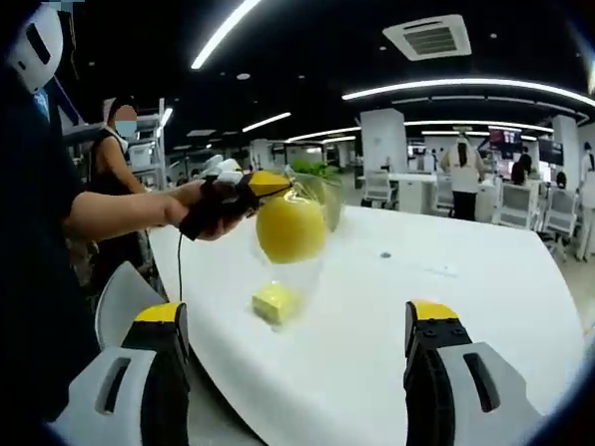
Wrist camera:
Distance from the small square yellow silicone block seen at (277, 302) to pixel (344, 98) in centimeters? Roughly is fine.
Answer:
466
Find the distance between the round yellow silicone block seen at (291, 226) and the camera. I need it in centimeters. Roughly is fine.
Answer:
22
Hey, which is nearer the camera, the small square yellow silicone block seen at (277, 302) or pixel (279, 36)?
Answer:
small square yellow silicone block seen at (277, 302)
what is distance of pixel (259, 357) to the camera
I need it in centimeters. Roughly is fine.
Answer:
31
How far is the round yellow silicone block seen at (291, 226) away from pixel (228, 133) in centimeters? Roughly is fine.
Answer:
594
What's the range from the camera to pixel (344, 98) in centimeters? Roughly is fine.
Answer:
393
